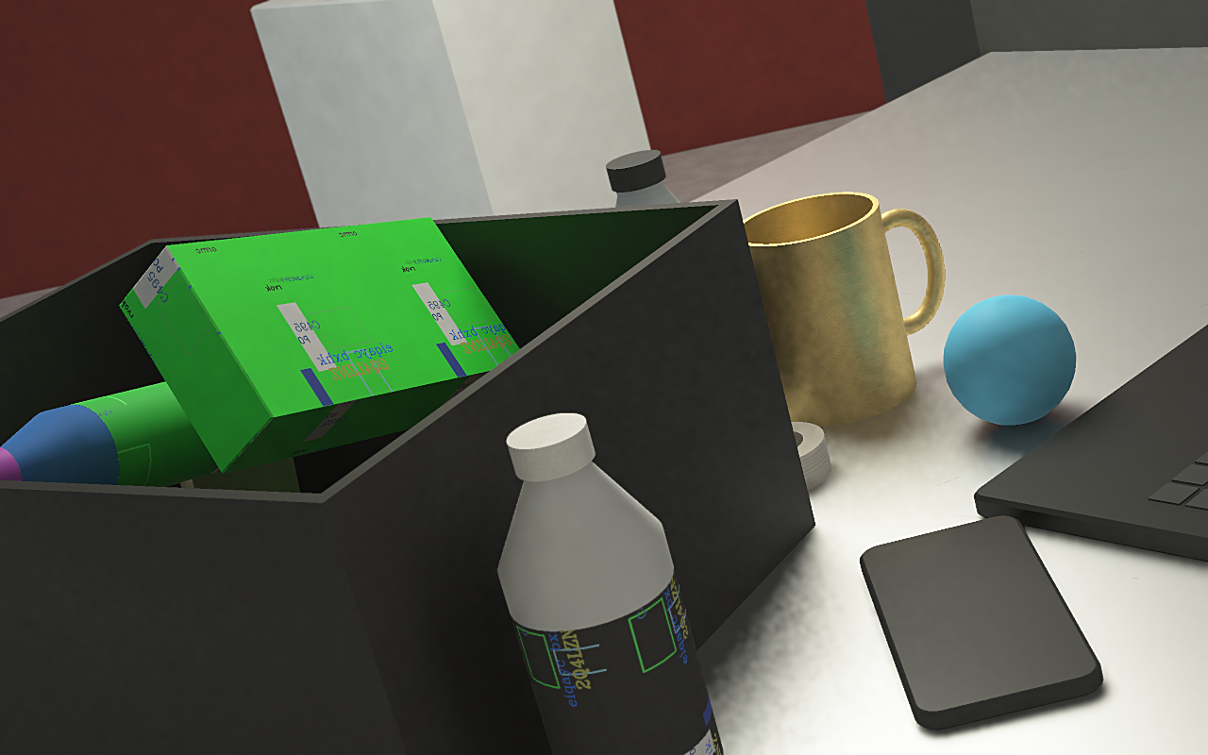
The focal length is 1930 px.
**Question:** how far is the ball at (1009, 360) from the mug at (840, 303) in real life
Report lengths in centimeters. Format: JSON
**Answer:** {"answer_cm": 10.8}

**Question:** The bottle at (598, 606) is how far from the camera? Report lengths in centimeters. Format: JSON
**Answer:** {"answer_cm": 69.3}

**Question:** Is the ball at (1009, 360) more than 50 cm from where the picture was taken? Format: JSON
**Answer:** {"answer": true}

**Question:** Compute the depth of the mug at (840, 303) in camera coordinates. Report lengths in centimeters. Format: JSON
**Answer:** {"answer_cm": 103.0}

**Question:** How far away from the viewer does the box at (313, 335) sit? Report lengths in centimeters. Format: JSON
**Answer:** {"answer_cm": 86.0}

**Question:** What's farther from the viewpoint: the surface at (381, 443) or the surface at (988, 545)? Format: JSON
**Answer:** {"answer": "surface at (381, 443)"}

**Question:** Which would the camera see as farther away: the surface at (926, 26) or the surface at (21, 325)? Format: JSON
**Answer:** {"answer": "surface at (926, 26)"}

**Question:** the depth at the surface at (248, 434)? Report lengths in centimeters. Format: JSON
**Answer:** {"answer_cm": 81.9}

